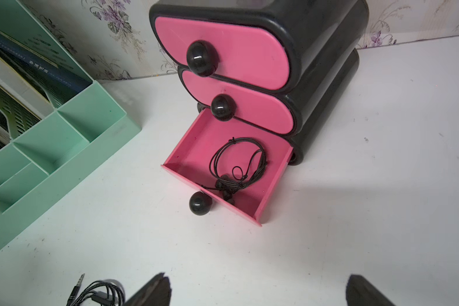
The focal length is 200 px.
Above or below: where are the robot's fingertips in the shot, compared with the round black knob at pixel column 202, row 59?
below

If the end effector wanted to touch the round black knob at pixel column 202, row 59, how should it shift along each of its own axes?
left by 5.0 centimeters, up by 9.5 centimeters, forward by 14.8 centimeters

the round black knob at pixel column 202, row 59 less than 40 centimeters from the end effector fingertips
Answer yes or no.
yes

